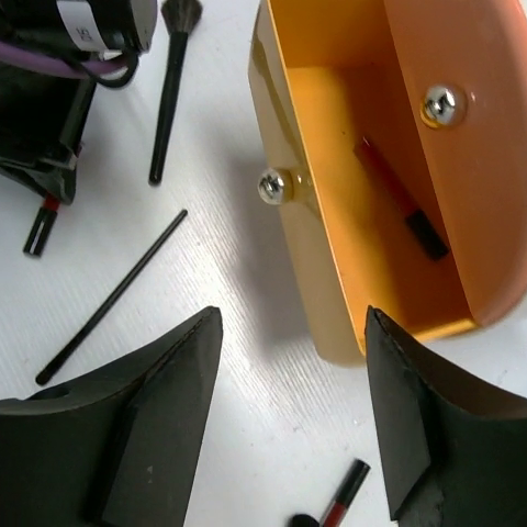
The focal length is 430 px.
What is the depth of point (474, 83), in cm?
19.8
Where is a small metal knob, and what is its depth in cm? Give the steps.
Location: (275, 187)
Endpoints: (275, 169), (275, 204)
Apparent size = 204 − 169 = 35 px
Physical size ≈ 2.1 cm
Distance = focal length × physical size / apparent size = 430 × 2.1 / 35 = 25.8 cm
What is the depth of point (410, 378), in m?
0.09
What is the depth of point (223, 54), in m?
0.42
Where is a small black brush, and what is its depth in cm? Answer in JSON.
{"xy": [180, 15], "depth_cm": 40.1}
